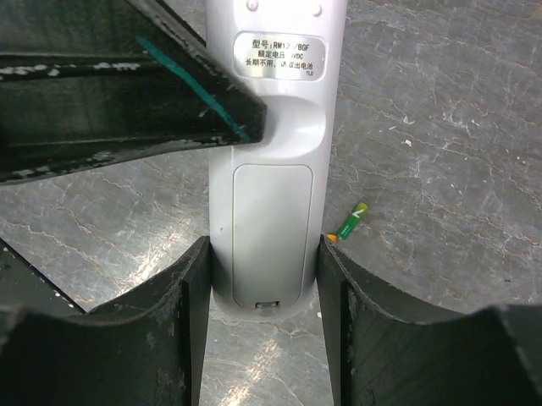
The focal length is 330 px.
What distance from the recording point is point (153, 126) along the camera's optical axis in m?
0.091

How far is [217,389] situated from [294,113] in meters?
0.318

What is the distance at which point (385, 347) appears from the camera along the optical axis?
61 millimetres

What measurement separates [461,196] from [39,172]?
371mm

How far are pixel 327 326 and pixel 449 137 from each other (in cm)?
31.1

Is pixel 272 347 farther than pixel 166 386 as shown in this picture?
Yes

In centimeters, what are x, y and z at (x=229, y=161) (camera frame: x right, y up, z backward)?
(-1.3, 1.4, -11.3)

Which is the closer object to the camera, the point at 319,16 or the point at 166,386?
the point at 166,386

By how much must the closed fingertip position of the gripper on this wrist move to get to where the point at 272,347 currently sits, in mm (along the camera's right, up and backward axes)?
(5, -128, -185)

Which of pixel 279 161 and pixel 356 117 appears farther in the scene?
pixel 356 117

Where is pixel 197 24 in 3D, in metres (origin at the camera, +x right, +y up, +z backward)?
(-0.081, 0.202, -0.372)

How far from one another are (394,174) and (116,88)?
31.7cm

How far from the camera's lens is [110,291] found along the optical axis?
344 mm

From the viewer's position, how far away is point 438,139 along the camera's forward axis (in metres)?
0.353

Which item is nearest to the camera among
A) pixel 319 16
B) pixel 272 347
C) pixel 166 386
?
pixel 166 386

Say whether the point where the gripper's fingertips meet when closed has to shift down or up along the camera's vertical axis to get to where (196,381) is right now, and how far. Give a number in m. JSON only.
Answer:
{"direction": "down", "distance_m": 0.038}

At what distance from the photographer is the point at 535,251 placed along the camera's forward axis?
0.339 metres

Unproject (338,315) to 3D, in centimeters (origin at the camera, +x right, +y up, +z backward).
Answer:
(2.0, -3.3, -9.8)

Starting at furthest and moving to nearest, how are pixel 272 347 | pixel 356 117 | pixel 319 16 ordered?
1. pixel 356 117
2. pixel 272 347
3. pixel 319 16

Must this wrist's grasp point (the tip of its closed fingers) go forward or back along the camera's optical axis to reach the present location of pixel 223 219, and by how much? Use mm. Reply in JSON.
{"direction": "back", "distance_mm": 28}

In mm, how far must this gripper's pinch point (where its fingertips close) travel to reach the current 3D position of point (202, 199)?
215

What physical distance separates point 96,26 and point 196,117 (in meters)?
0.031

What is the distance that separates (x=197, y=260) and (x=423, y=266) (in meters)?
0.295

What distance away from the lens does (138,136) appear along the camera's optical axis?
9.0 centimetres

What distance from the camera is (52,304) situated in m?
0.342

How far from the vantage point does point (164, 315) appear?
0.072m

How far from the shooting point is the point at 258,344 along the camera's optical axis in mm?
335
